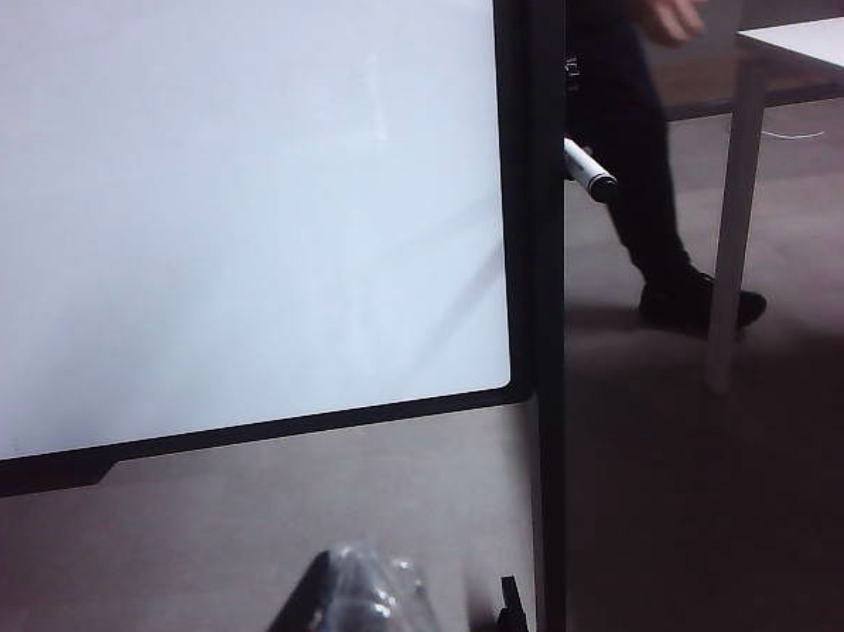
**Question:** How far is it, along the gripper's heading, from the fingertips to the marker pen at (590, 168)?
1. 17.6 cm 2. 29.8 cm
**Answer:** 2

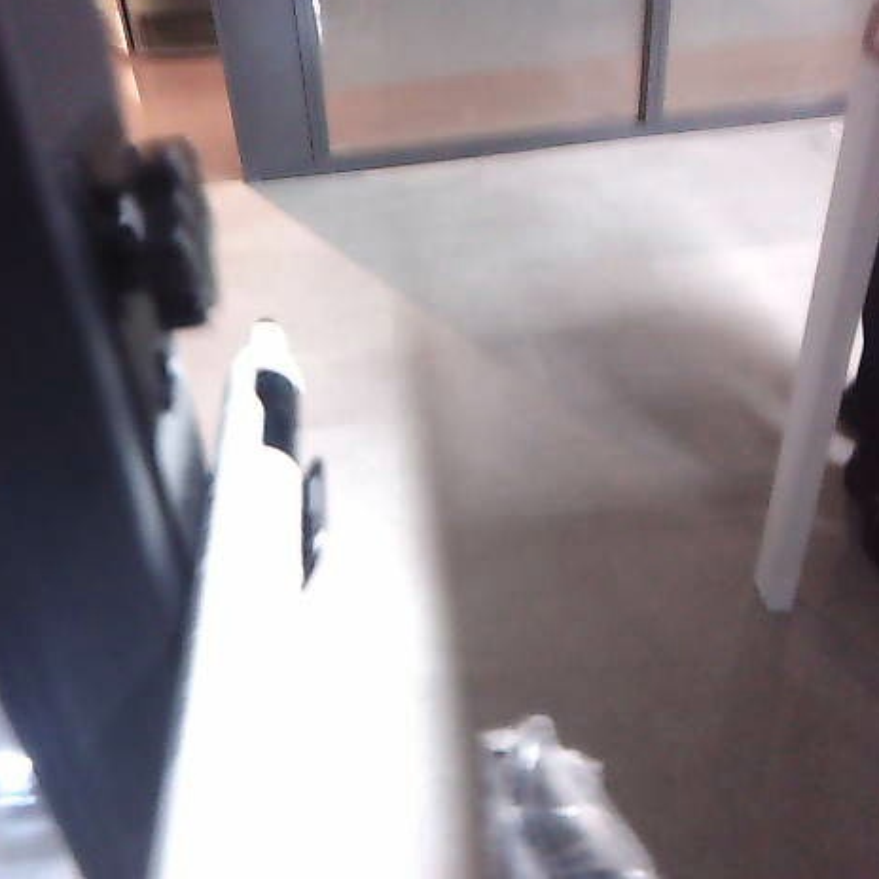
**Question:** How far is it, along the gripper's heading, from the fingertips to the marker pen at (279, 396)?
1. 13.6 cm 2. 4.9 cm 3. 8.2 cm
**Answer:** 3

